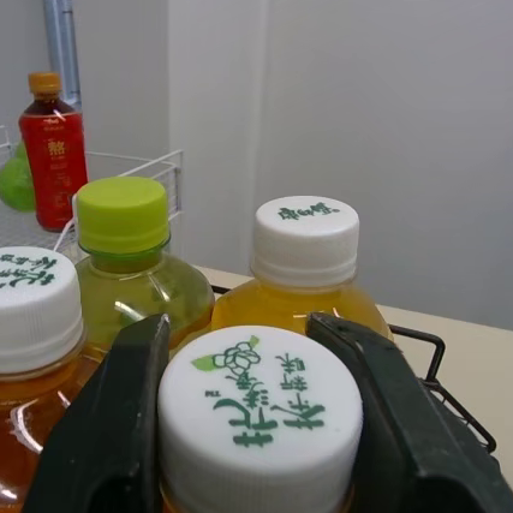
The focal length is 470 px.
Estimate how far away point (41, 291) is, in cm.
10.0
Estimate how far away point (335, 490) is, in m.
0.065
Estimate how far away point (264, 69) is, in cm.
86.9
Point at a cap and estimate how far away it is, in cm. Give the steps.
Position in the image: (262, 405)
Endpoints: (158, 415), (353, 459)
Span in pixels = sqrt((353 - 158)**2 + (459 - 415)**2) = 200 px
True span ~ 2.8 cm
Depth = focal length * true span / span in pixels = 470 * 2.8 / 200 = 6.6 cm
